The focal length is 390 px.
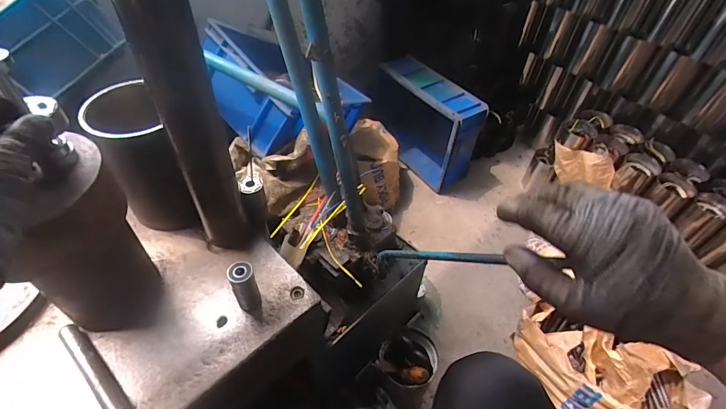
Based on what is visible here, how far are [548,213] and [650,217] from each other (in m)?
0.063

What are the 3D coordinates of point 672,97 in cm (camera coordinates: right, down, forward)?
(91.6, -31.7, 116.2)

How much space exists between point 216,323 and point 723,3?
1.363 metres

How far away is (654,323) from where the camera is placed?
0.262 m

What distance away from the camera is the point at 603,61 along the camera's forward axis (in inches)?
48.66

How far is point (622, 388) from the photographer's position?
2.463ft

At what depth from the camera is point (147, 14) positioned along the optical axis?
1.168ft

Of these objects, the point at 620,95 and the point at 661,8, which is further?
the point at 620,95

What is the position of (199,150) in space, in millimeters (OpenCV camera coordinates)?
(-197, -66, 474)

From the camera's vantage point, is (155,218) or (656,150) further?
(656,150)

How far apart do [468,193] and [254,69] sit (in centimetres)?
82.6

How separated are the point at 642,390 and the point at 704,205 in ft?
1.837

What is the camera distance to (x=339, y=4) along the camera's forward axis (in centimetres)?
130.7

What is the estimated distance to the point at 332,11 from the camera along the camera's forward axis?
131.7 cm

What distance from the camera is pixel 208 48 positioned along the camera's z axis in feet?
2.696

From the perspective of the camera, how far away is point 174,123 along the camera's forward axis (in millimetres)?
444

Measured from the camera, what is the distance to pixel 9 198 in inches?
11.58

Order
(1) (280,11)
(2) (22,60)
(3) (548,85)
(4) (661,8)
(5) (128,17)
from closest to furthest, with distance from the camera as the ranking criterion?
1. (5) (128,17)
2. (1) (280,11)
3. (2) (22,60)
4. (4) (661,8)
5. (3) (548,85)

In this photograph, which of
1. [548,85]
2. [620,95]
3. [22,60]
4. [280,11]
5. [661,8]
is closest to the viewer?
[280,11]

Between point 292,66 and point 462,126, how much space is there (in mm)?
708

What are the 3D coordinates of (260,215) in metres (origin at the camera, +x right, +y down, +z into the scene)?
(-0.159, 0.018, 0.608)

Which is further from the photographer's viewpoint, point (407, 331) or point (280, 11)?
point (407, 331)

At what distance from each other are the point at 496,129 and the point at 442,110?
32.4cm
